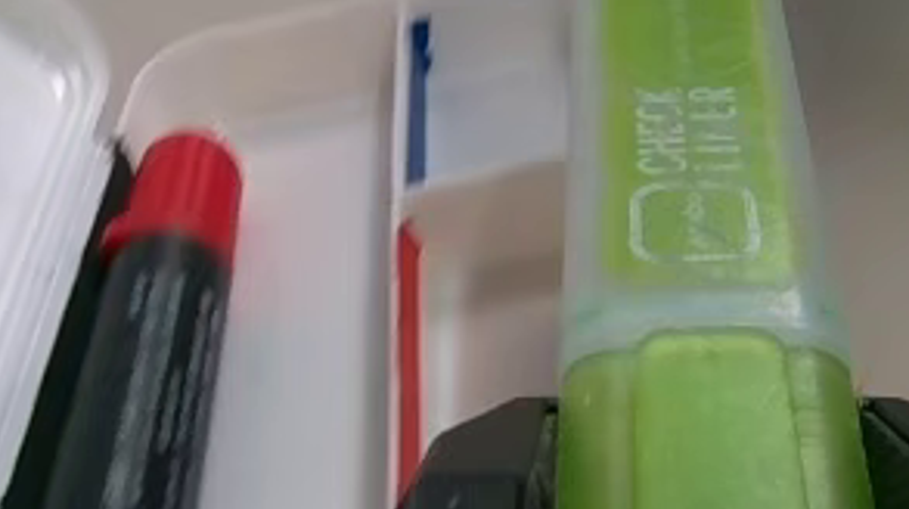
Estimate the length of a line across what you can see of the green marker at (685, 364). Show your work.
Actual span ~ 2.4 cm
Endpoints: (563, 364), (845, 364)
Apparent span = 845 - 563 = 282 px
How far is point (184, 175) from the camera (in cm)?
18.3
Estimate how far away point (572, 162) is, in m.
0.13
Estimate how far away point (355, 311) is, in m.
0.18
